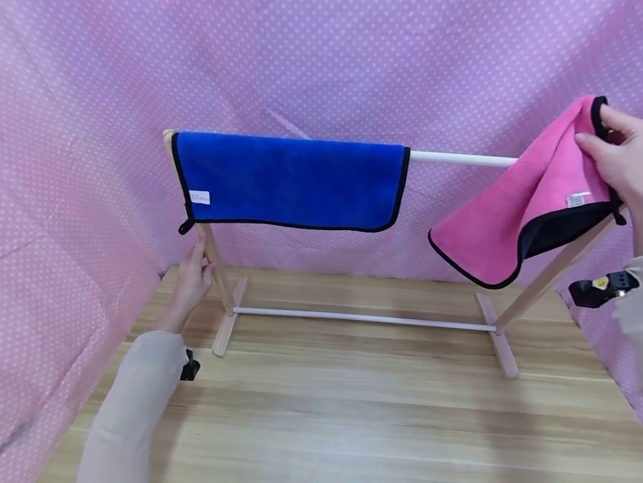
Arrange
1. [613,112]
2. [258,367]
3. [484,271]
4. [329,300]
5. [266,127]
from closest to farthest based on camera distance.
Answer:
[613,112], [484,271], [266,127], [258,367], [329,300]

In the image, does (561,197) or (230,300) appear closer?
(561,197)

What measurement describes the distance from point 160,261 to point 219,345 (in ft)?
0.98

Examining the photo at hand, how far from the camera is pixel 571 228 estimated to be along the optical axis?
385 mm

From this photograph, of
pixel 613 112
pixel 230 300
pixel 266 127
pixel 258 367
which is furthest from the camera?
pixel 230 300

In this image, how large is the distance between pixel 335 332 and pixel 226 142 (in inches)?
19.06

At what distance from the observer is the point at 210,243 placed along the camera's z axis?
0.53m

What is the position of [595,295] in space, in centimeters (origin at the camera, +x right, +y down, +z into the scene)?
(28.8, 6.3, 32.3)

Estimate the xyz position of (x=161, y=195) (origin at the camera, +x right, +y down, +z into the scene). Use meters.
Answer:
(-0.328, -0.104, 0.643)

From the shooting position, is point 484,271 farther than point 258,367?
No

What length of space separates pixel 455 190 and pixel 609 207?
223mm

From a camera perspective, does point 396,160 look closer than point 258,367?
Yes

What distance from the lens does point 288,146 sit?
0.38m

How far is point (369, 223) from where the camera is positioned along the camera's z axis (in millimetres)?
439

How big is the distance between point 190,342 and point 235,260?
0.799ft

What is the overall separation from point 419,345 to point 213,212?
51.0cm

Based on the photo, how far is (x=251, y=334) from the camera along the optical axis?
26.12 inches

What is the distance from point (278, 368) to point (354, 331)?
182mm

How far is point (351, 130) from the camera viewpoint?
0.51m

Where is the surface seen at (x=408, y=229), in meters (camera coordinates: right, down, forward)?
(0.182, -0.028, 0.649)

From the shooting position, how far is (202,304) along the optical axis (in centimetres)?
71.9

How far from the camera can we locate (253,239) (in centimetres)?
71.9

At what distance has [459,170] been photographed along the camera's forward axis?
0.53 m
